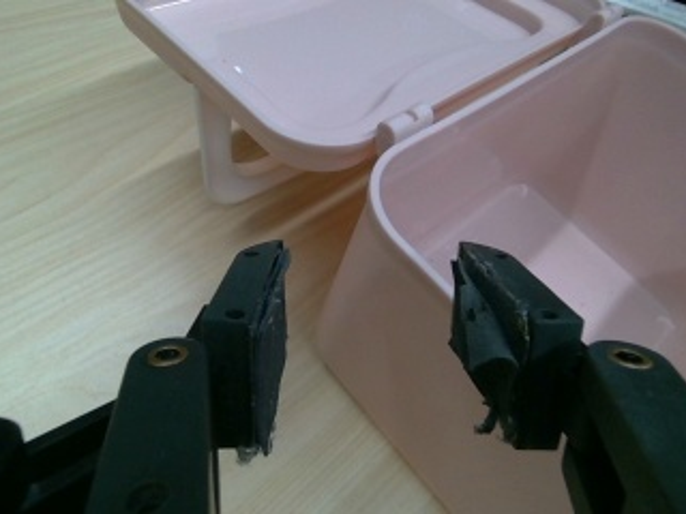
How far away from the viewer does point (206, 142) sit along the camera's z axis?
21.3cm

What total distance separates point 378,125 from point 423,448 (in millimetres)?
135

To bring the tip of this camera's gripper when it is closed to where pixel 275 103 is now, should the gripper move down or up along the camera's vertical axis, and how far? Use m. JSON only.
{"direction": "up", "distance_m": 0.070}

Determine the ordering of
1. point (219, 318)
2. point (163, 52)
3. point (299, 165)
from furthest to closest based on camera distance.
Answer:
point (163, 52) → point (299, 165) → point (219, 318)

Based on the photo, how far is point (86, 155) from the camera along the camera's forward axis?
270 mm

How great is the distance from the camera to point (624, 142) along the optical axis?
0.276 metres

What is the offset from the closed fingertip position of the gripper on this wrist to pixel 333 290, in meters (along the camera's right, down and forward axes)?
(-0.011, 0.006, 0.082)

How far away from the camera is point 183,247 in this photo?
254 mm

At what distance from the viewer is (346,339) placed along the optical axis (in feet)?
0.656

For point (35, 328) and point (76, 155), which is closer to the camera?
point (35, 328)

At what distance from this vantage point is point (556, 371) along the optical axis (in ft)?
0.251

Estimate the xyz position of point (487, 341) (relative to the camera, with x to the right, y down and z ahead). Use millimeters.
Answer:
(26, 15, 85)

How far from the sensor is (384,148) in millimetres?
157

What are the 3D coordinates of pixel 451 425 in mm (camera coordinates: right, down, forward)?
(40, 62, 172)

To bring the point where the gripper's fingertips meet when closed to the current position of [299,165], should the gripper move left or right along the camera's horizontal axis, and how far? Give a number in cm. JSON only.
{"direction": "left", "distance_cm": 2.3}

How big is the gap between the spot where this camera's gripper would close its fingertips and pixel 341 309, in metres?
0.078

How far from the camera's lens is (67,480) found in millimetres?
62

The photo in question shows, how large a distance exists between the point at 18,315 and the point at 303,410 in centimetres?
14.4

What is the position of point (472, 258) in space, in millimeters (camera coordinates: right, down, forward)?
(28, 0, 101)

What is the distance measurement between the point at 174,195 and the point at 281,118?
13.3 centimetres

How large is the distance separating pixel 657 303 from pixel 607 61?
16.3cm

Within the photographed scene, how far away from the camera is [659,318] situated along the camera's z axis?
305 mm

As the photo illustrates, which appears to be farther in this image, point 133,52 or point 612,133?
point 133,52

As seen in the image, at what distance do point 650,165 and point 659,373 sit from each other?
0.255 m

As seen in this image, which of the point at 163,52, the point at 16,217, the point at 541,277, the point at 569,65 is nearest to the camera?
the point at 163,52

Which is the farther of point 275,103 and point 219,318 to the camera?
point 275,103

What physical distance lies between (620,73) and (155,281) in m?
0.274
